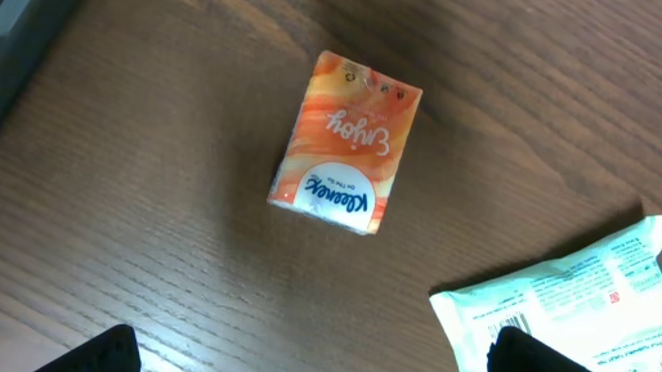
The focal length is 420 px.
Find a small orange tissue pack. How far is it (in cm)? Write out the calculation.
Position in the image: (345, 143)
Edges: (321, 219), (372, 69)
Apparent size = √((372 - 321)² + (219 - 69)²) = 158 px
Physical size ≈ 7.5 cm
Depth = focal length · physical size / apparent size = 420 · 7.5 / 158 = 19.9 cm
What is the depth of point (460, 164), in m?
0.230
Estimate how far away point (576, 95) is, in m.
0.242
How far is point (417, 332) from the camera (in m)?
0.221
